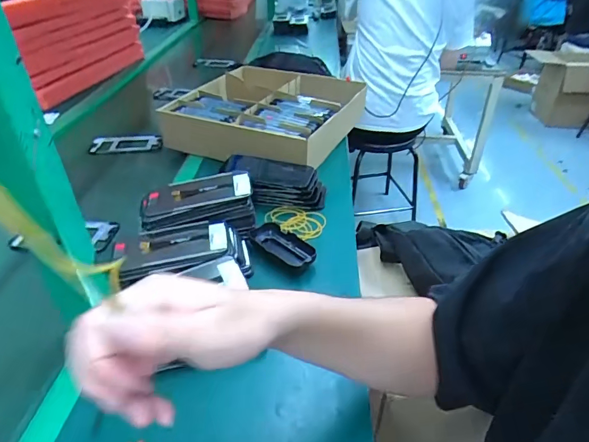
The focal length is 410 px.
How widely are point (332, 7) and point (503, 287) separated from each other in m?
2.484

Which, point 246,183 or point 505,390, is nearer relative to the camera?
point 505,390

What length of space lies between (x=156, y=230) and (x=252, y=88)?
63.4cm

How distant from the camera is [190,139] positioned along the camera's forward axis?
0.872 metres

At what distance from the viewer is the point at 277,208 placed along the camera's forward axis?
0.725 meters

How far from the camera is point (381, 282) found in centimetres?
66.6

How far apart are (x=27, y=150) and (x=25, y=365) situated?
0.262 metres

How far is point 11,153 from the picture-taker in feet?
1.133

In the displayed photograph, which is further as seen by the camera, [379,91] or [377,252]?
[379,91]

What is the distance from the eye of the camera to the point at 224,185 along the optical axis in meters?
0.634

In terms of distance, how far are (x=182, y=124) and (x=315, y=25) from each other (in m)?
1.535

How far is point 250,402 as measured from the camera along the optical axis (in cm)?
42.6

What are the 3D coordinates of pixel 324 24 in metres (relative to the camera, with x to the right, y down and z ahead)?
(0.160, -1.052, 2.212)

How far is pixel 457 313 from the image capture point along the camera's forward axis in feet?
1.219

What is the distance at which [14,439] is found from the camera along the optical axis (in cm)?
40.9

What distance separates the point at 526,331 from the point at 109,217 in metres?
0.661

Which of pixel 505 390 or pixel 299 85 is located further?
pixel 299 85

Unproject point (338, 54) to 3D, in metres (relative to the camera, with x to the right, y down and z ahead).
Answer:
(0.215, -0.804, 2.004)

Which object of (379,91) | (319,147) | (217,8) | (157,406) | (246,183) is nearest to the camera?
(157,406)

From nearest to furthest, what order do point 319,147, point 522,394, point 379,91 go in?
point 522,394, point 319,147, point 379,91

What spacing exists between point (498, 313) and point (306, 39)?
1.814m

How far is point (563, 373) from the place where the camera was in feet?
0.884

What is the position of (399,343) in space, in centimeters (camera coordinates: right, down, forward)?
(8.9, 10.4, 35.1)
